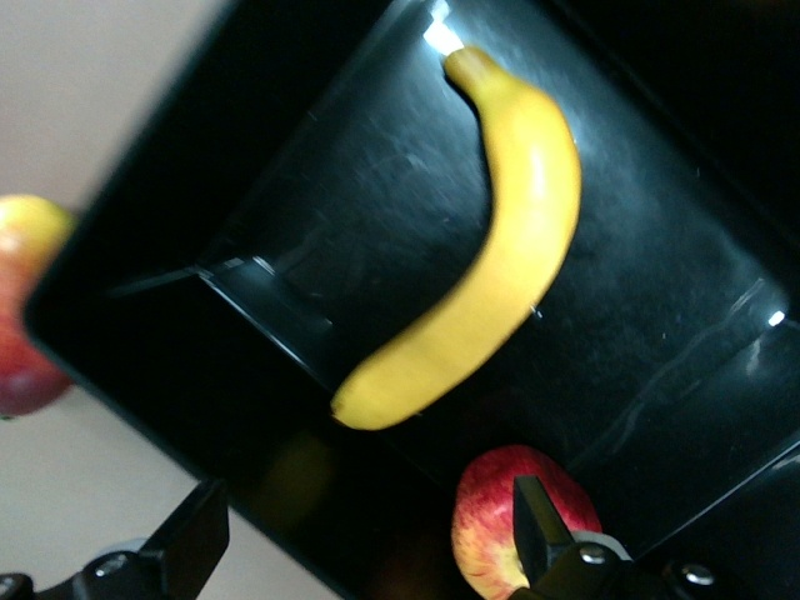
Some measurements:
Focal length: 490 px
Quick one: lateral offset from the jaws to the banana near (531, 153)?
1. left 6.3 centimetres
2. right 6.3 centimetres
2
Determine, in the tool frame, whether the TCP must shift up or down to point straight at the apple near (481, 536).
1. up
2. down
2
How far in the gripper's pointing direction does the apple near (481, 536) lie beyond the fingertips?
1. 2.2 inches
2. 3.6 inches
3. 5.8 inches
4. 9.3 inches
1
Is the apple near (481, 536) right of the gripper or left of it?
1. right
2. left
1
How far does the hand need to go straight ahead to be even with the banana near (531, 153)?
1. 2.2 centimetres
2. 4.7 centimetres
2
